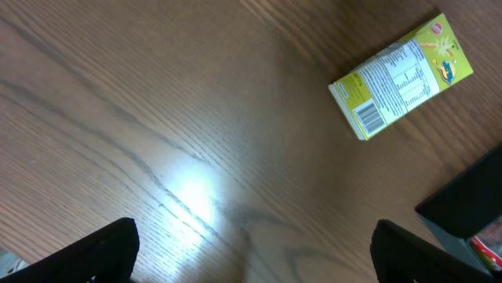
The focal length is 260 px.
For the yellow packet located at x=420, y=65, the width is 7 cm.
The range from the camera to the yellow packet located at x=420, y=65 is 29 cm.
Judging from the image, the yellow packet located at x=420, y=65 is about 15 cm long.
